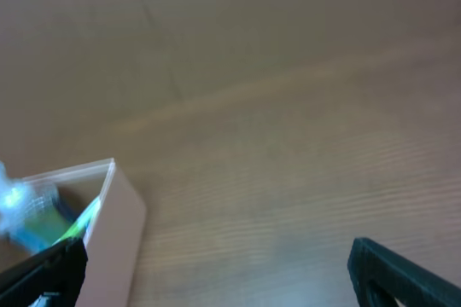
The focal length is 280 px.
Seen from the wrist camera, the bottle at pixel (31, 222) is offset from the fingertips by 23 cm left.
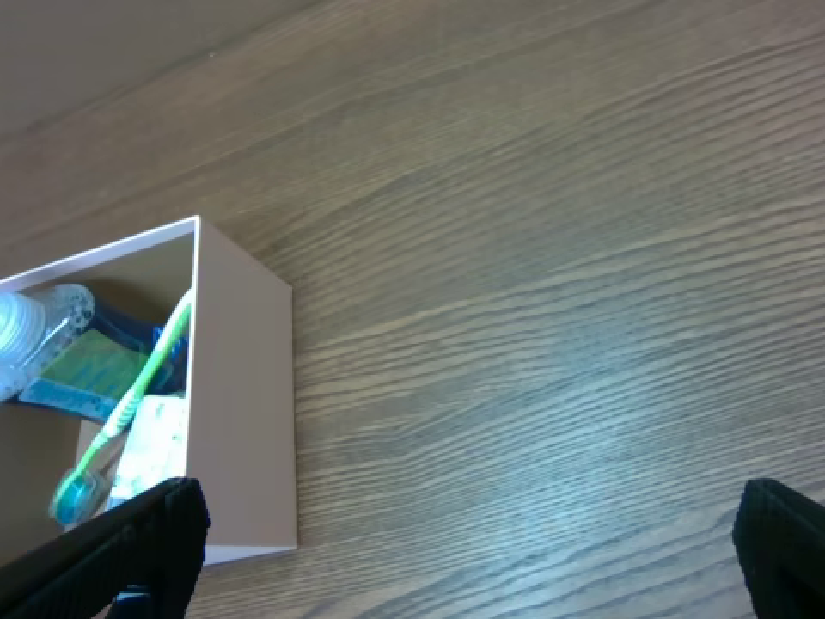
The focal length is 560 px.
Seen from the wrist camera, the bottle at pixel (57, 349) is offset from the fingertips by 24 cm left.
